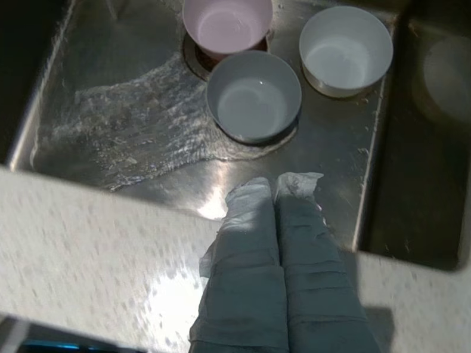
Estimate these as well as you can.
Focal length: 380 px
Is the grey-white bowl at (254, 87) wider than 6 inches in width?
Answer: No
Relative to the photo, should the grey-white bowl at (254, 87) be pushed down or up so it arrives at the pink bowl at (225, 22)?
Answer: Up
What should the robot do to move the pink bowl at (225, 22) to where the white bowl at (344, 40) is? Give the distances along the camera's left/right, up/down and forward/back.
Answer: Right by 6.5 inches, then down by 1.2 inches, then back by 0.5 inches
left or right: which way does the grey-white bowl at (254, 87) go to reach the white bowl at (344, 40)?
Answer: Right
